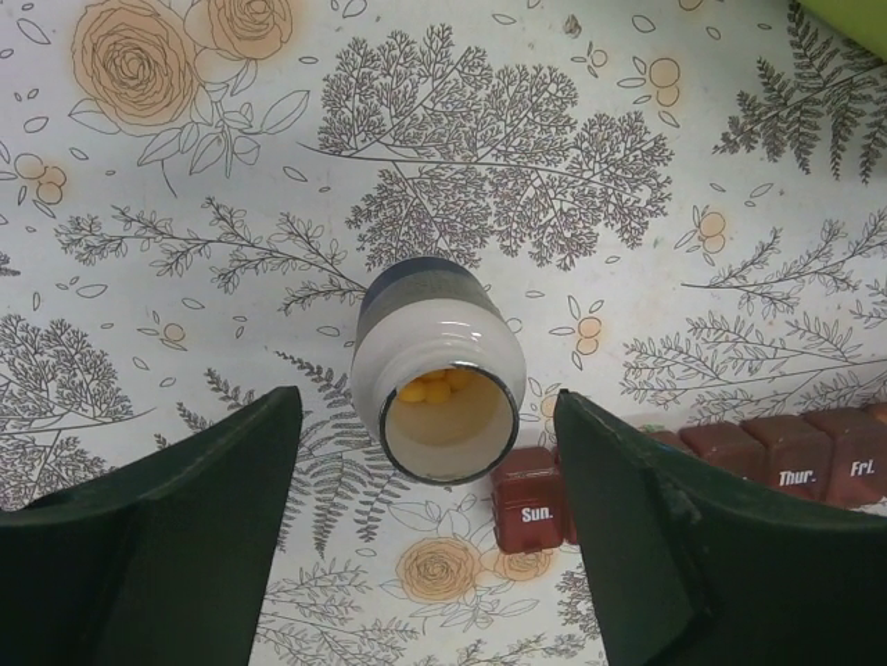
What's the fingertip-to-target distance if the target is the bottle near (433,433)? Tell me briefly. The gap between the jaw tips and the bottle near (433,433) is about 0.4 in.
